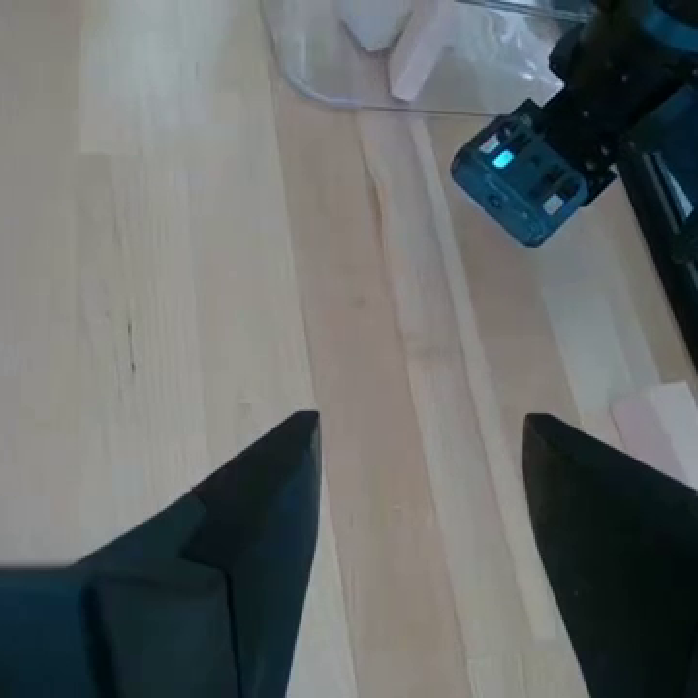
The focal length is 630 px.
Seen from the wrist camera, the tan block at (671, 437) is offset from the fingertips by 0.137 meters to the right.
Only counting the approach direction, the tan block at (671, 437) is forward of the fingertip plane by 0.167 meters.
